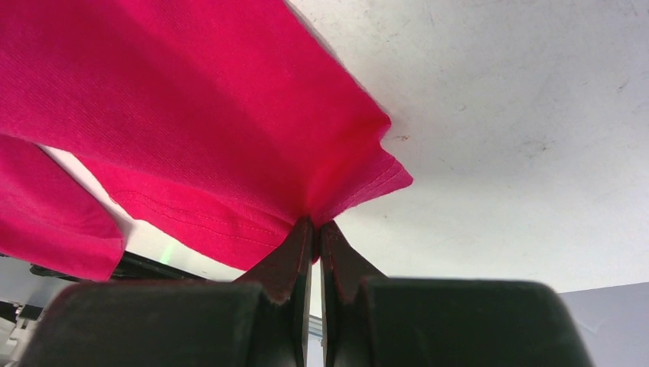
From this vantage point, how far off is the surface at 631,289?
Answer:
285 millimetres
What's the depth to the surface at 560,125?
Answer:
123 millimetres
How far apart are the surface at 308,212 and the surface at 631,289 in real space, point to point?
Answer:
320 millimetres
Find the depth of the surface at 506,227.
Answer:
188 millimetres
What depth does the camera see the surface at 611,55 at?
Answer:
99 millimetres
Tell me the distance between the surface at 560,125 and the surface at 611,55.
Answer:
30 millimetres
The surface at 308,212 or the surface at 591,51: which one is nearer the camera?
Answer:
The surface at 591,51
